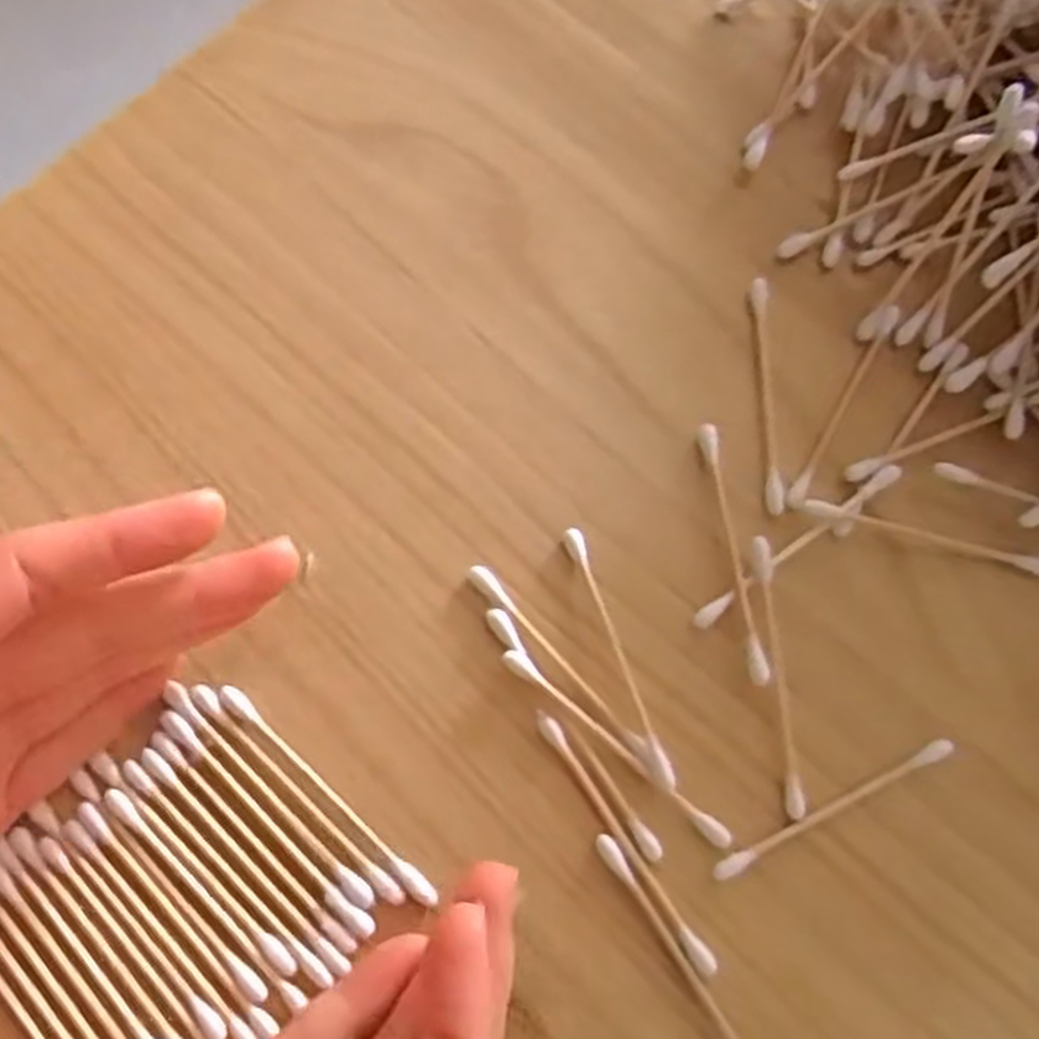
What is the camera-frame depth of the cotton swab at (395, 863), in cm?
25.7
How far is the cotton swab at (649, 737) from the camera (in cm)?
27.0
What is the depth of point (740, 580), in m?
0.28
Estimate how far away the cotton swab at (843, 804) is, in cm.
26.1
